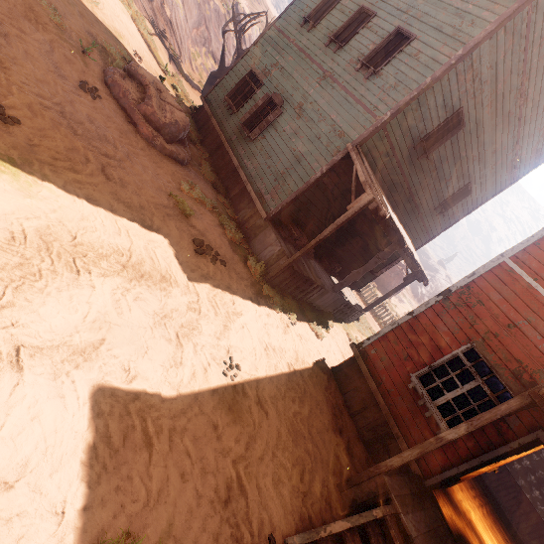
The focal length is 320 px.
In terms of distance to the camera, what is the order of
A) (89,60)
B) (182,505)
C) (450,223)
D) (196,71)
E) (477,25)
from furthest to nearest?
(196,71)
(450,223)
(89,60)
(477,25)
(182,505)

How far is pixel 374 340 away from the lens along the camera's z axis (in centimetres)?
808

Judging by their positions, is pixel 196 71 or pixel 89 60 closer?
pixel 89 60

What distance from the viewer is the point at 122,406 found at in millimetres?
3301

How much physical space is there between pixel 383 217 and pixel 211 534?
673 cm

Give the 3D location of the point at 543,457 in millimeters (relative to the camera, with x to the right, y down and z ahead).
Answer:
(9442, 6431, 10763)

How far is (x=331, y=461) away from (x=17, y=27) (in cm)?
1048

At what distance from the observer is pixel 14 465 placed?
7.81 feet

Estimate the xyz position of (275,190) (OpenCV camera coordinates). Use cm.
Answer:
(12, -252, 978)

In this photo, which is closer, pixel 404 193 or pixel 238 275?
pixel 238 275

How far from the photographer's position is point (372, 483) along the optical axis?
16.7ft

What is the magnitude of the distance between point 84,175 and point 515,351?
865cm

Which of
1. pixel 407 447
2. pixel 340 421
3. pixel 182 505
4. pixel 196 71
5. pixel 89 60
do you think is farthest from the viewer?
pixel 196 71

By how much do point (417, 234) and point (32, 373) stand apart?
46.0ft

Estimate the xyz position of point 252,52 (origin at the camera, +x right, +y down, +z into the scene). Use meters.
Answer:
(-0.77, -8.95, 12.98)

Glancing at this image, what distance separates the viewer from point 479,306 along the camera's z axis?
6916 mm

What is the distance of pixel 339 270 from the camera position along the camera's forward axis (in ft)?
40.5

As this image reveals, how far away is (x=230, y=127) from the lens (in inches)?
480

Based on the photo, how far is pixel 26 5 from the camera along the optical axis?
7.20 meters

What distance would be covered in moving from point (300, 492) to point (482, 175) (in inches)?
502

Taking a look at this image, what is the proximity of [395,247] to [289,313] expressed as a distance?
3861 millimetres

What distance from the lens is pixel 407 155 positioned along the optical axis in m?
9.66

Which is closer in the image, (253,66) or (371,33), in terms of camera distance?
(371,33)
